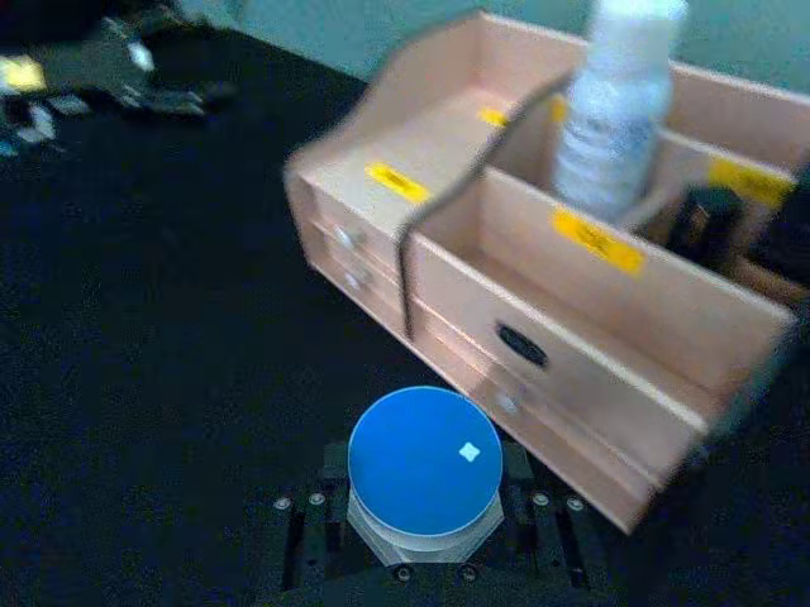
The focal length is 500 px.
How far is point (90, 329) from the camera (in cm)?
35.9
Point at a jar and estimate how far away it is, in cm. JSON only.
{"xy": [424, 457], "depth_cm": 14.9}
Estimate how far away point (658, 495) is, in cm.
19.4
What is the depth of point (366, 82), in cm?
62.8
